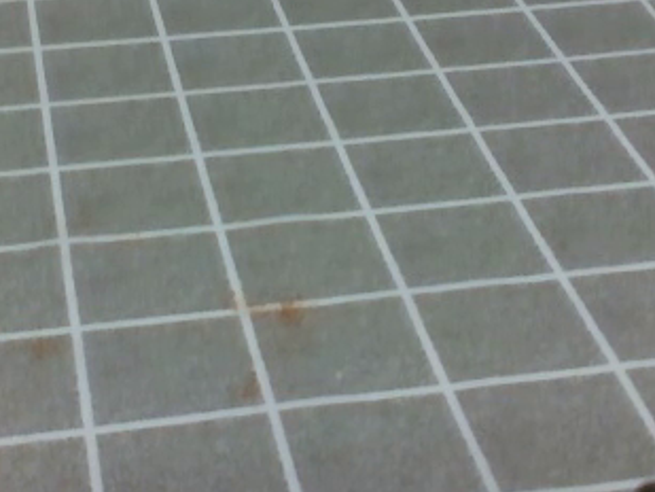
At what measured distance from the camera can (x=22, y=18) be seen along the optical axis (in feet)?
1.64

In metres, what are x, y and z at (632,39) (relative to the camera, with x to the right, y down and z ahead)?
(0.124, -0.085, 0.541)

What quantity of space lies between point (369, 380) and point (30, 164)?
0.14 meters

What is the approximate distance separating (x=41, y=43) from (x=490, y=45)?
0.594 feet

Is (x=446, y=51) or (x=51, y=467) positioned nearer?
(x=51, y=467)

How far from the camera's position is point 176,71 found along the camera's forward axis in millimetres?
485

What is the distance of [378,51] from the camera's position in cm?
51.4

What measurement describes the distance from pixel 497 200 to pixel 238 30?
136mm

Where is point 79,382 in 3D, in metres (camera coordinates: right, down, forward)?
(-0.070, 0.039, 0.355)

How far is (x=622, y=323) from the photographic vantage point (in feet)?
1.33

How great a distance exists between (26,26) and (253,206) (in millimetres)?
138

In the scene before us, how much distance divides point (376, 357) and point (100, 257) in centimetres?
9.2

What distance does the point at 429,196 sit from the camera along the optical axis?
0.44m

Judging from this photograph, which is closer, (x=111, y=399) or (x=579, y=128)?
(x=111, y=399)

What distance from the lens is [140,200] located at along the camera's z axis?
42.2 centimetres

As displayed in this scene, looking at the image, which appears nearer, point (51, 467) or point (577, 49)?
point (51, 467)

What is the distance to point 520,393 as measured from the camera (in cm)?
37.7

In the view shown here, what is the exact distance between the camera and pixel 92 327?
37.3 centimetres

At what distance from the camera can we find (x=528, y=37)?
53.5 centimetres

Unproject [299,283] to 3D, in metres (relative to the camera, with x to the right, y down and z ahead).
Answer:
(-0.009, 0.012, 0.400)

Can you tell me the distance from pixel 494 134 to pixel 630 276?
81mm
